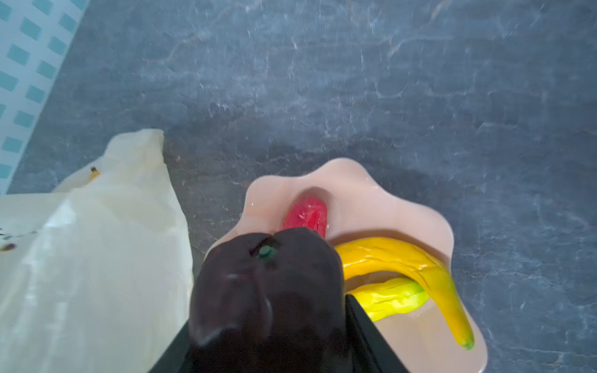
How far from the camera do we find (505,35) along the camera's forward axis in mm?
292

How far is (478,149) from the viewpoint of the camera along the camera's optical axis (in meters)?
0.279

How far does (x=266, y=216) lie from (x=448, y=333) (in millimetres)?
191

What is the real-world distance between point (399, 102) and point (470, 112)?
0.077 metres

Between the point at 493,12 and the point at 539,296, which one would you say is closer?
the point at 539,296

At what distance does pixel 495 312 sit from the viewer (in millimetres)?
253

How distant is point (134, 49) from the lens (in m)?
0.421

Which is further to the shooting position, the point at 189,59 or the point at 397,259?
the point at 189,59

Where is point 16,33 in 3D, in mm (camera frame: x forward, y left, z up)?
(439, 603, 307)

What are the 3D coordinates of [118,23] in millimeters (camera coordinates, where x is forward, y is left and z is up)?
(444, 374, 318)

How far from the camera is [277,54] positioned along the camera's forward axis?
351 millimetres

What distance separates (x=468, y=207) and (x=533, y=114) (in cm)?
11.9

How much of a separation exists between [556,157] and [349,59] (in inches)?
9.78

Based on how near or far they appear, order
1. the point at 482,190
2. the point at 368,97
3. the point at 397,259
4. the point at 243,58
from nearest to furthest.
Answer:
the point at 397,259, the point at 482,190, the point at 368,97, the point at 243,58

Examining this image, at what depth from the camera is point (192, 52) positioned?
15.28 inches

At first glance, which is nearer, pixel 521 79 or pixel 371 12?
pixel 521 79

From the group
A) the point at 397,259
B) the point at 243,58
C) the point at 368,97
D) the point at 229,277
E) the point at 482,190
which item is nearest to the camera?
the point at 229,277

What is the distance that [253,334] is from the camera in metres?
0.061

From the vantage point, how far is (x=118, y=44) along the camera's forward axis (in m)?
0.434

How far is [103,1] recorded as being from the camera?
46.6cm

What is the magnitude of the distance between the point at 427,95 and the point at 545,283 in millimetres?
216

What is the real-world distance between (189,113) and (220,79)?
0.245 ft

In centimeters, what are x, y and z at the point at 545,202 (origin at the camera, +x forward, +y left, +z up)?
(26.0, -25.1, -1.5)
